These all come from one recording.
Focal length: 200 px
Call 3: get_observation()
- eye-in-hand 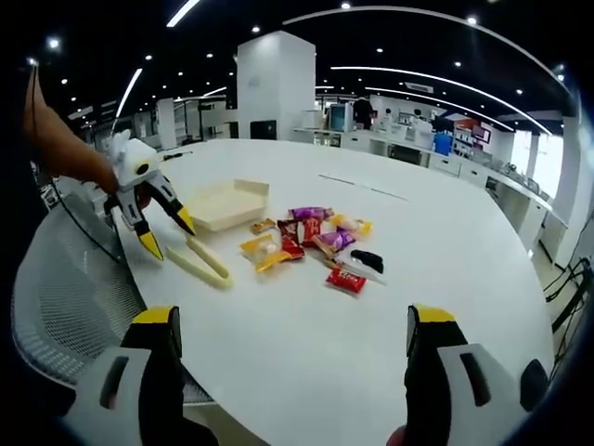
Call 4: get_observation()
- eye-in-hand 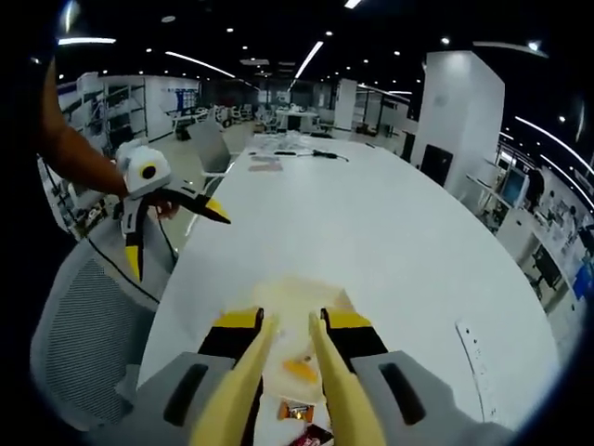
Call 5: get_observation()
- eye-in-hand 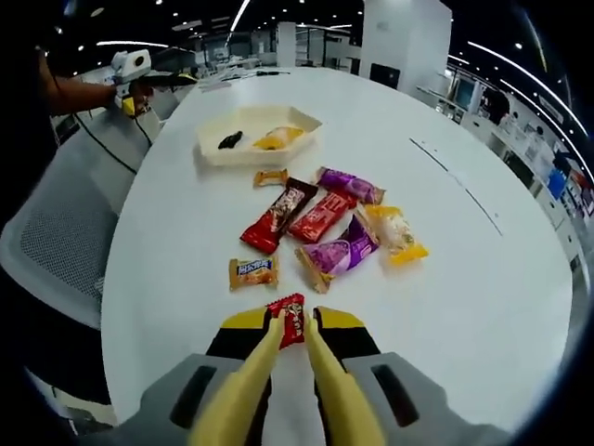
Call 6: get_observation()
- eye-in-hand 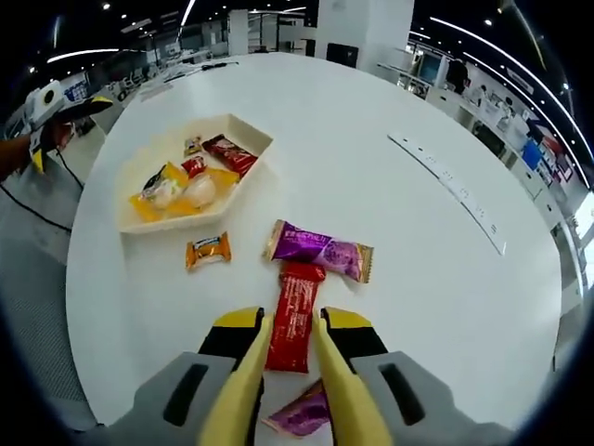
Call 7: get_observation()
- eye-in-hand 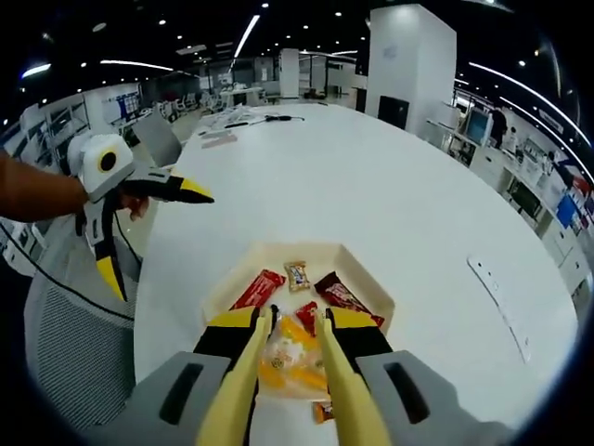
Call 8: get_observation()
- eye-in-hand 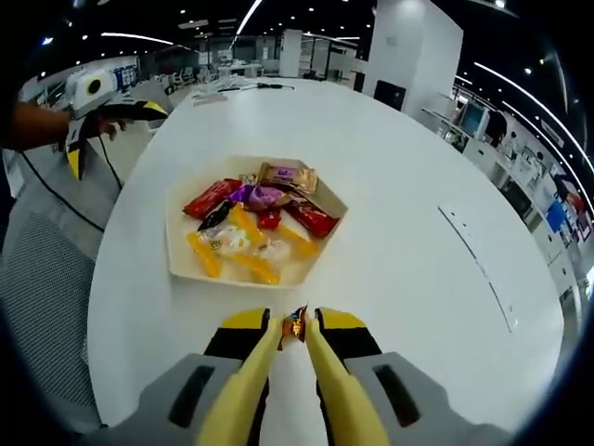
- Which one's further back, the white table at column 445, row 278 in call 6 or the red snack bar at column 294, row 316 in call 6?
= white table
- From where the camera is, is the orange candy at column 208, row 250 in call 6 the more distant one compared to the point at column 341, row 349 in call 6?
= Yep.
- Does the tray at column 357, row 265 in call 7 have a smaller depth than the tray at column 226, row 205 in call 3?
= Yep.
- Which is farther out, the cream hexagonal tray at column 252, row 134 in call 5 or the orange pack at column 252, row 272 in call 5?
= cream hexagonal tray
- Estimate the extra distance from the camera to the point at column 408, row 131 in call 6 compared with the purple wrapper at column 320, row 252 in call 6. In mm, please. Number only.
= 191
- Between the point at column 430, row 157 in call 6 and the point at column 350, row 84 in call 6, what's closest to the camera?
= point at column 430, row 157 in call 6
